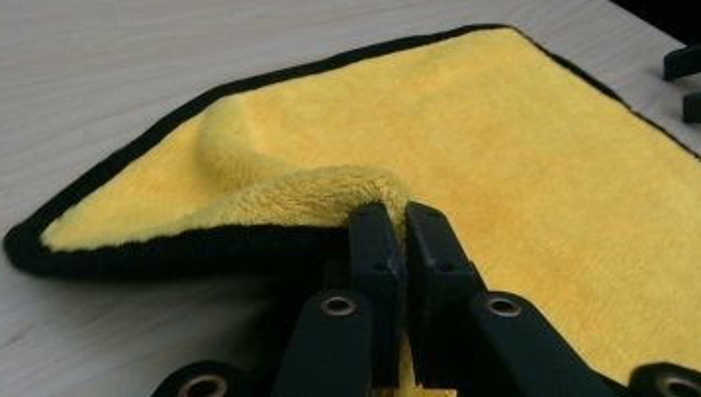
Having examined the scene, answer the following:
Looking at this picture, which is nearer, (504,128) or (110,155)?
(110,155)

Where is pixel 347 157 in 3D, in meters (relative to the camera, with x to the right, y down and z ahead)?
(-0.001, -0.020, 0.208)

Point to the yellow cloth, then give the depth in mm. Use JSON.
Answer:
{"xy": [488, 141], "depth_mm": 242}

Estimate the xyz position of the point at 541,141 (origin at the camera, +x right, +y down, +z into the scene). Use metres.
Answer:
(0.115, -0.034, 0.255)

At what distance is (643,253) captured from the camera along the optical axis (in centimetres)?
21.0

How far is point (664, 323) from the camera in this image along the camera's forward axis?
0.605 feet

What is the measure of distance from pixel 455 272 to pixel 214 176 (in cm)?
12.6

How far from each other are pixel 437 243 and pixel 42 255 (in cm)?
13.1

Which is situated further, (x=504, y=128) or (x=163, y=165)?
(x=504, y=128)

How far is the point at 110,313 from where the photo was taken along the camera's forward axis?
13.5cm

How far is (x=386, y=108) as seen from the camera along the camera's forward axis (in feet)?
0.791

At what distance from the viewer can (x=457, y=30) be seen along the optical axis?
330mm

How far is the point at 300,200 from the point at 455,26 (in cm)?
27.4

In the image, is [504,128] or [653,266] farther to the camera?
[504,128]

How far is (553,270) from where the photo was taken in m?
0.189

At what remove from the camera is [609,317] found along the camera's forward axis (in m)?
0.179

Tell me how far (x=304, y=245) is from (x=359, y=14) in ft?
0.809

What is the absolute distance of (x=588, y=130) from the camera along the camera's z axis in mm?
277
